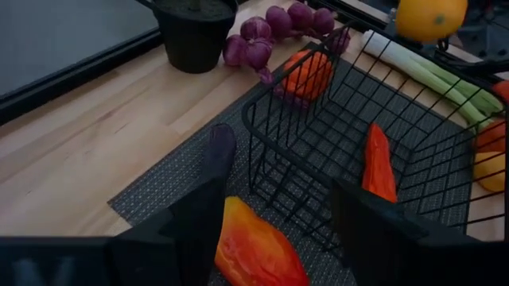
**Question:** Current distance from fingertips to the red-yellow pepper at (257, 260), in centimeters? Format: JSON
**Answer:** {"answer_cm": 12.0}

